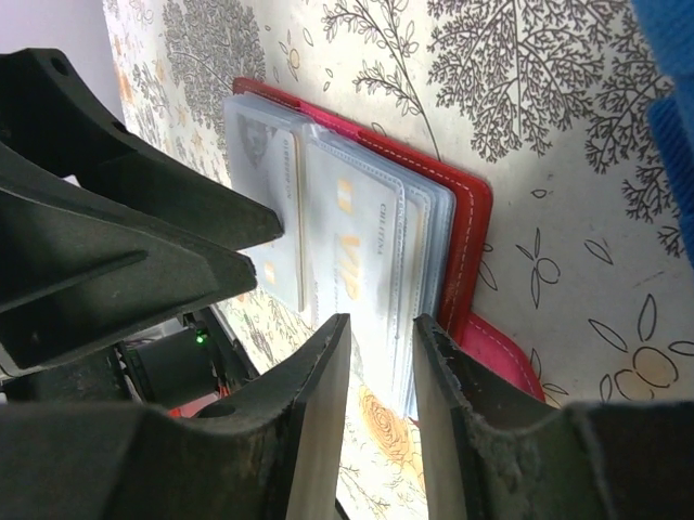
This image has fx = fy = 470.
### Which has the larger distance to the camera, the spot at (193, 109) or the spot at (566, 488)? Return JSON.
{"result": "spot at (193, 109)"}

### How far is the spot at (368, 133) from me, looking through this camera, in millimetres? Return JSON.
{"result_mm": 157}

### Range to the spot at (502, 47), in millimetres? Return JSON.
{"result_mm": 107}

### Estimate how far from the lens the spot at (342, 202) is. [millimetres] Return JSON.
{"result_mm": 165}

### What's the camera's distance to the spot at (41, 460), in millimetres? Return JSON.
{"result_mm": 32}

